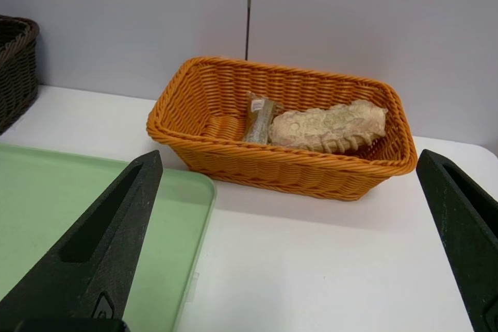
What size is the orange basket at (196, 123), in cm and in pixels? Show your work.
Real size ≈ 29.4 cm
Edge pixels: (152, 110), (414, 148)
Apparent size = √((414 − 152)² + (148 − 110)²) = 265 px
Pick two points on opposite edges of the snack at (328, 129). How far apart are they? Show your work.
Real size ≈ 14.1 cm
Edge pixels: (270, 139), (385, 121)
Apparent size = √((385 − 270)² + (139 − 121)²) = 116 px
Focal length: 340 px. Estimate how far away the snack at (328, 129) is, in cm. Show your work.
Depth = focal length × real size / apparent size = 340 × 14.1 / 116 = 41.3 cm
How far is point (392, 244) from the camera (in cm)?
38.2
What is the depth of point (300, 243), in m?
0.373
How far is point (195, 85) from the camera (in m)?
0.473
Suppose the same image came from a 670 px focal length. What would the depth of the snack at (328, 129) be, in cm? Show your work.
Depth = focal length × real size / apparent size = 670 × 14.1 / 116 = 81.4 cm
